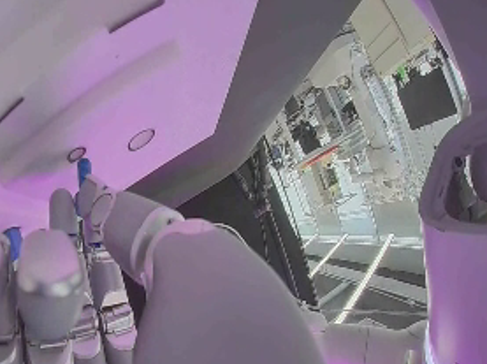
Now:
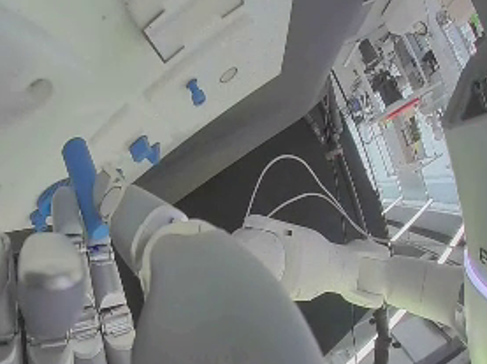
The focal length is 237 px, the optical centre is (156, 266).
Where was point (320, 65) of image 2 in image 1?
[259, 124]
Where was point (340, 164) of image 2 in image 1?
[268, 220]
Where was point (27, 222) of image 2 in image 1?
out of view
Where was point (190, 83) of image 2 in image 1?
[77, 155]
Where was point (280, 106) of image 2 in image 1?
[208, 167]
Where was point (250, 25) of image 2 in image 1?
[179, 66]
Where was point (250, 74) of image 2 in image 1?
[174, 137]
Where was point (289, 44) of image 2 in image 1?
[230, 99]
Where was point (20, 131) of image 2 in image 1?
out of view
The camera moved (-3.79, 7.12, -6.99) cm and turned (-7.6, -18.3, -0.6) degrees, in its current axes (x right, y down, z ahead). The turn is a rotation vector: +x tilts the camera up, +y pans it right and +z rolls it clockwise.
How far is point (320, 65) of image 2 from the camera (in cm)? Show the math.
Match in image 1: (259, 124)
Lens distortion: too large to triangulate
Depth ≈ 29.6 cm
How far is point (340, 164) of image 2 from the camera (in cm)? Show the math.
Match in image 1: (268, 220)
Lens distortion: too large to triangulate
Depth ≈ 57.7 cm
